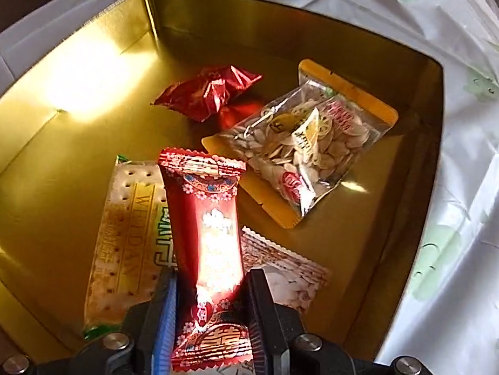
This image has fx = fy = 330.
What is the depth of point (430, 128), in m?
0.175
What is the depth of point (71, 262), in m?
0.190
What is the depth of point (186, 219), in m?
0.115
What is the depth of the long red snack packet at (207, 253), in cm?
11.9
